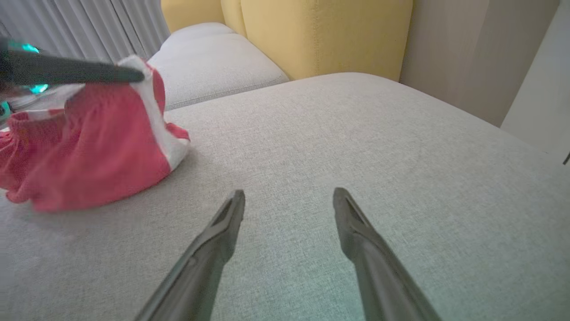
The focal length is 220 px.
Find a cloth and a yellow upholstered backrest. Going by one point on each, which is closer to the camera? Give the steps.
Cloth: at (98, 147), depth ≈ 18.1 cm
Yellow upholstered backrest: at (320, 35), depth ≈ 55.0 cm
Compare the depths: 18.1 < 55.0
Answer: cloth
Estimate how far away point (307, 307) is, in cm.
14.3
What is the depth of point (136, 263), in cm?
17.0
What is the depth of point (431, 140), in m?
0.245
